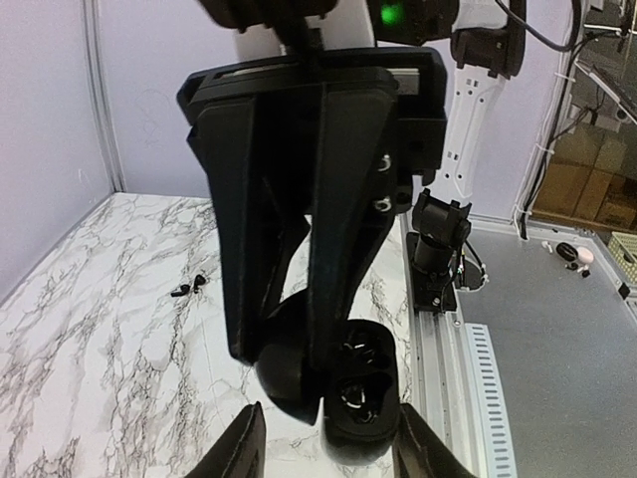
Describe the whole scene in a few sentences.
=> A black robotic gripper reaches down over a white marbled tabletop, with a rounded black object at its fingertips. A second surface, plain and grey, lies to the right with a few small items on it. Pale walls or panels stand behind, and brown boxes are visible at the upper right.
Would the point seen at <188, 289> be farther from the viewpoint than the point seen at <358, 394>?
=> yep
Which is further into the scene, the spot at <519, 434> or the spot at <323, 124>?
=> The spot at <519, 434>, I'd say.
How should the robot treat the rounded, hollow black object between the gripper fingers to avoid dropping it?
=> Keep a steady, gentle grip
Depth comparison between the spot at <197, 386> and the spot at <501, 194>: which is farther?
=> Farther: the spot at <501, 194>
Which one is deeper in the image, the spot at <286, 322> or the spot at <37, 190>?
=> The spot at <37, 190>, by depth.
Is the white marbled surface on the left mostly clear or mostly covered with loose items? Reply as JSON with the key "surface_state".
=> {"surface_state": "mostly clear"}
